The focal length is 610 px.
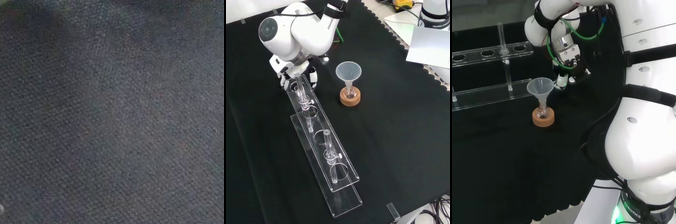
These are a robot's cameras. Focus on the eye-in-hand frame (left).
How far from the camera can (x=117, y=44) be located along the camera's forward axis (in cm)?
13.3

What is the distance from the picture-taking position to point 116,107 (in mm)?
126

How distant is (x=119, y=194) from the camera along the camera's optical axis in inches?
4.65

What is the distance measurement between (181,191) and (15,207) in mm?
33

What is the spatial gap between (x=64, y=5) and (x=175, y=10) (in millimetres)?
25

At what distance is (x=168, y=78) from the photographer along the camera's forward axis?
0.13m

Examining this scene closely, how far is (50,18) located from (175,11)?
1.14 inches

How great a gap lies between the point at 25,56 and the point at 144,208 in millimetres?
40

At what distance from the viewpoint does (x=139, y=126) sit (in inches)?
4.95

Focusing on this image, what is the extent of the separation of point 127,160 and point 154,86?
0.02 metres

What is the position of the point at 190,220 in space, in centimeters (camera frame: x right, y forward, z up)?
(1.5, 11.9, -2.1)

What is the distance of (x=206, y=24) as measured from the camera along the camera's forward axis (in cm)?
14.1

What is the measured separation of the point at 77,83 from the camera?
12.7 cm

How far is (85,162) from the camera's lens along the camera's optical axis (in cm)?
11.9

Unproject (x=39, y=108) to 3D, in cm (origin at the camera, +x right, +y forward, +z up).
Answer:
(-1.4, 12.2, 0.1)

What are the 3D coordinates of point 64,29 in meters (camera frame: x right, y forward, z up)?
(-0.010, 0.132, 0.018)

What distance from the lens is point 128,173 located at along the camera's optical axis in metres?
0.12
